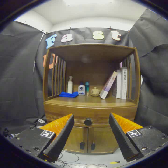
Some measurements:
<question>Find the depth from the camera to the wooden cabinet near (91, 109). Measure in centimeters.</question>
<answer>Around 34.4 cm.</answer>
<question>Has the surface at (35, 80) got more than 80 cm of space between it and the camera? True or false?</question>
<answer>True</answer>
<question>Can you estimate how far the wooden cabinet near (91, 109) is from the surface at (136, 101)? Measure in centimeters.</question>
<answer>Best guess: 25.0 cm.</answer>
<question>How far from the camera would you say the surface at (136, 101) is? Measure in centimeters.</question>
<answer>Roughly 32.4 cm.</answer>
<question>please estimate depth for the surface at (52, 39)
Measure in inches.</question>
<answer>The surface at (52, 39) sits about 42.2 in away.</answer>
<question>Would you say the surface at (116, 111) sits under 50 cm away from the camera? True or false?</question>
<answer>True</answer>
